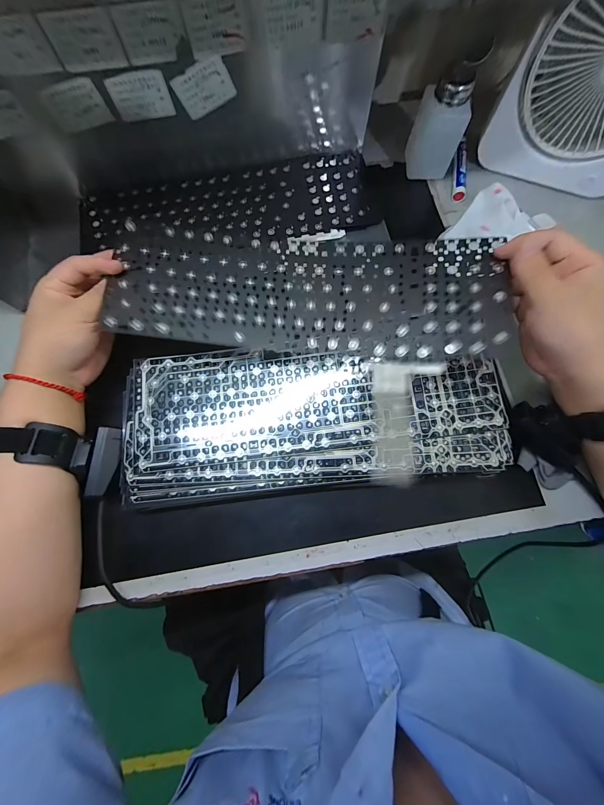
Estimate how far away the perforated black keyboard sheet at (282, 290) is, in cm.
28.1
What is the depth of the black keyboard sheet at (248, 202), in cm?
39.2
